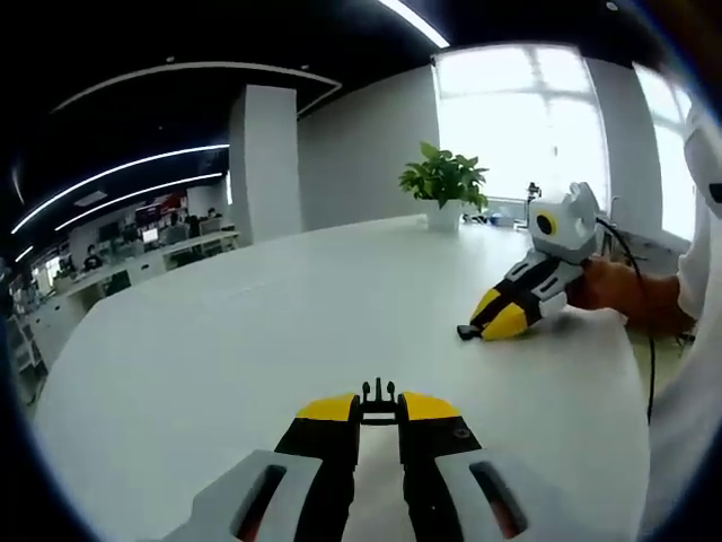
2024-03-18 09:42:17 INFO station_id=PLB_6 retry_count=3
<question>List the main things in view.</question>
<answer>In view are two yellow, black and grey grippers, a small black object, a leafy plant in a pot, a large table, a pillar, windows, ceiling lights, and people and desks in the background.</answer>
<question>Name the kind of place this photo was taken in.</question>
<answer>It was taken in an open-plan office with desks, large windows and strip lights on a dark ceiling.</answer>
<question>Please tell me the depth of the white pillar at pixel column 266, row 158 as seen from the camera. I need it in inches. Format: JSON</question>
<answer>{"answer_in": 93.6}</answer>
<question>I want the depth gap: how far behind the point at column 369, row 352 is the green leafy plant at pixel column 447, row 176? I need it in inches. Format: JSON</question>
<answer>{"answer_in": 23.4}</answer>
<question>Say the depth of the white pot at pixel column 445, row 217. I need it in inches. Format: JSON</question>
<answer>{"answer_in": 33.8}</answer>
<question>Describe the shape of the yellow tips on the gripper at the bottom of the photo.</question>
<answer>The yellow tips are wedge-shaped, with flat ends facing each other.</answer>
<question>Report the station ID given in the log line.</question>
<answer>The station ID is PLB_6.</answer>
